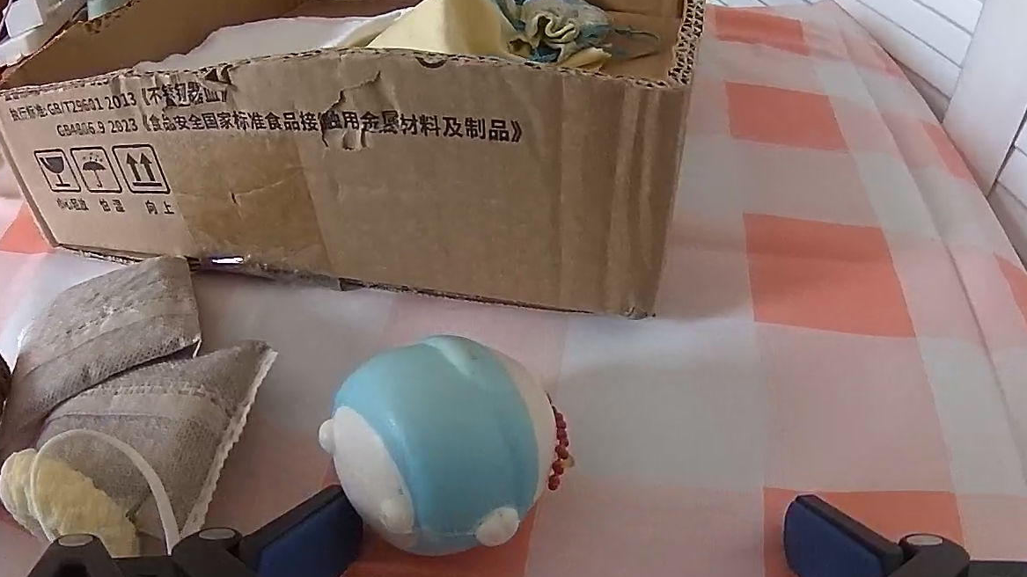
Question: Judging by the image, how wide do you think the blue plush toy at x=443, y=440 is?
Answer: 4.2 centimetres

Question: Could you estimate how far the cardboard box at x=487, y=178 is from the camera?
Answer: 15.9 centimetres

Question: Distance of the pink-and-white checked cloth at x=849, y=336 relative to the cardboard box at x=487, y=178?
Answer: 11.9 centimetres

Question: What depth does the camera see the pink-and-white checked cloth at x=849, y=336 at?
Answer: 19.3 centimetres

